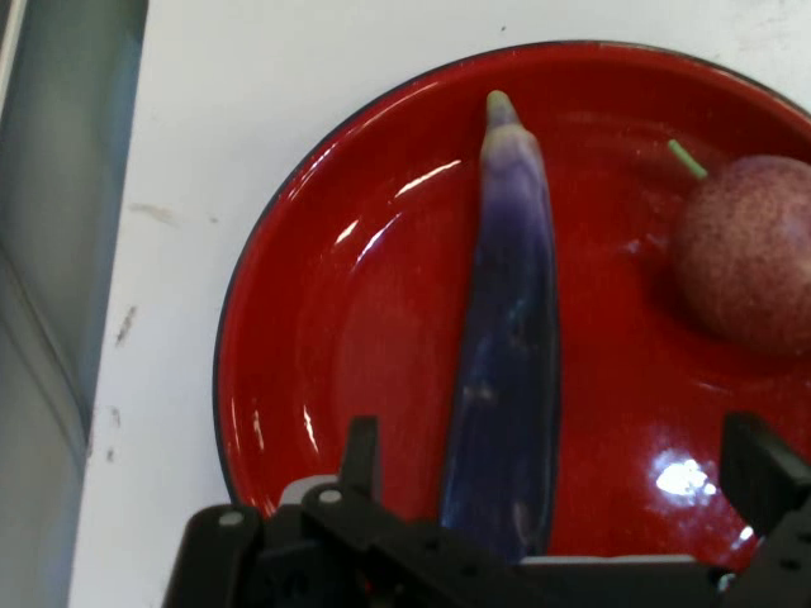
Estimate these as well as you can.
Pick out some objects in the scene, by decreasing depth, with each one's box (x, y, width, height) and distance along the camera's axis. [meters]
- red plate: [214, 42, 597, 523]; 0.311 m
- purple eggplant: [440, 91, 120, 471]; 0.245 m
- purple round fruit: [672, 156, 139, 199]; 0.237 m

